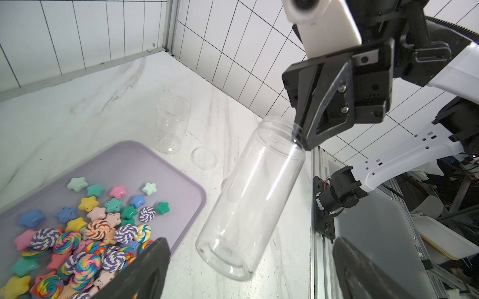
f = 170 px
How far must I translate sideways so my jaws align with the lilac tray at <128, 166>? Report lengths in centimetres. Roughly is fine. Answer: 24 cm left.
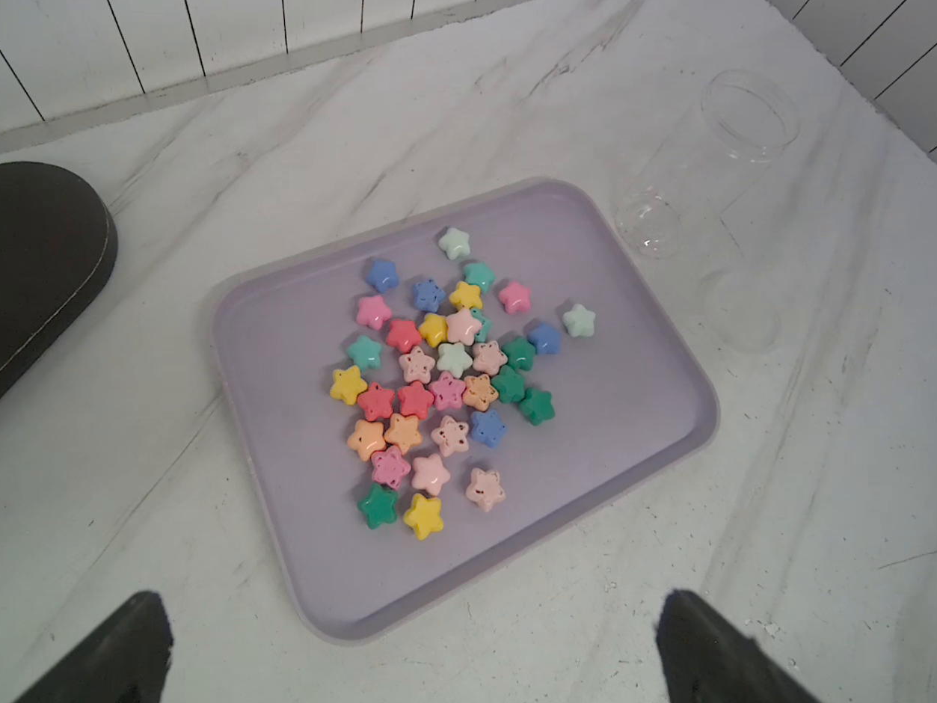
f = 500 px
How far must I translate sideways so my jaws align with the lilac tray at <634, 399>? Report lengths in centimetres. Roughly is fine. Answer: 16 cm right.
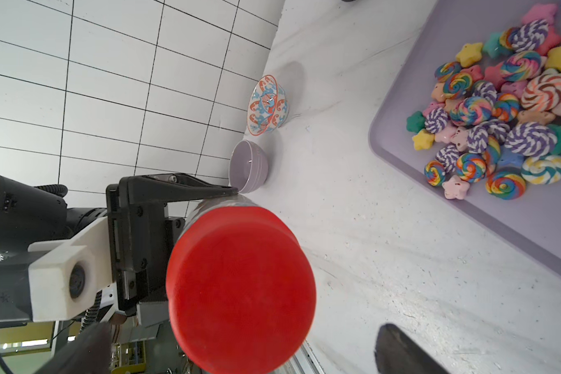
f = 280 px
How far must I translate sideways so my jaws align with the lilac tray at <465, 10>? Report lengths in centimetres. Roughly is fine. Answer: 25 cm right.
